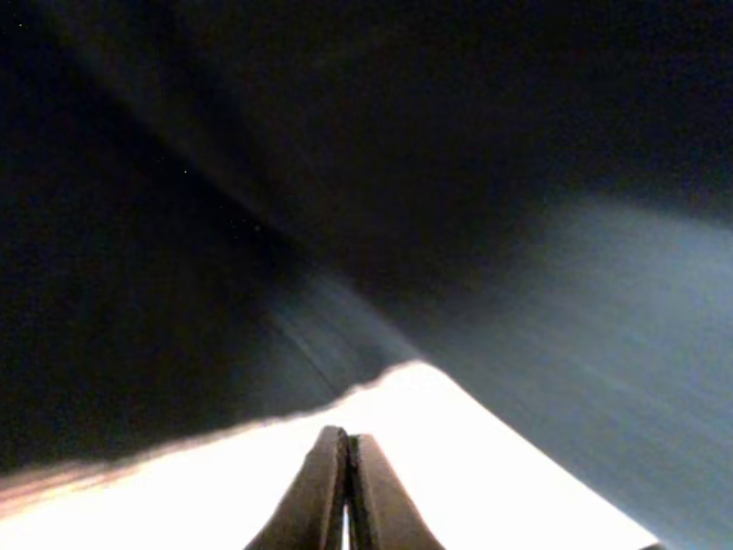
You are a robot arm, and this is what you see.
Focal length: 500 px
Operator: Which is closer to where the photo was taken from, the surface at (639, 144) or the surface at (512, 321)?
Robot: The surface at (639, 144).
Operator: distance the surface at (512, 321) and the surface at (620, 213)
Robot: 4.4 cm.
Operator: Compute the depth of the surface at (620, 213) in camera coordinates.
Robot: 11.1 cm.
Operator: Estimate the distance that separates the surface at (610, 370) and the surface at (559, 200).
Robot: 6.0 cm.
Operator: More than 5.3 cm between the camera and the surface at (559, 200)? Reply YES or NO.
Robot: YES.
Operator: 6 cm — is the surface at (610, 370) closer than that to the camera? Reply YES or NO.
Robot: NO.
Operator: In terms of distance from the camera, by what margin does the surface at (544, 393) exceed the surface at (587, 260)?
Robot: 3.6 cm.
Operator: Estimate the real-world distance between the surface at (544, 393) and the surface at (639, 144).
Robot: 8.6 cm.
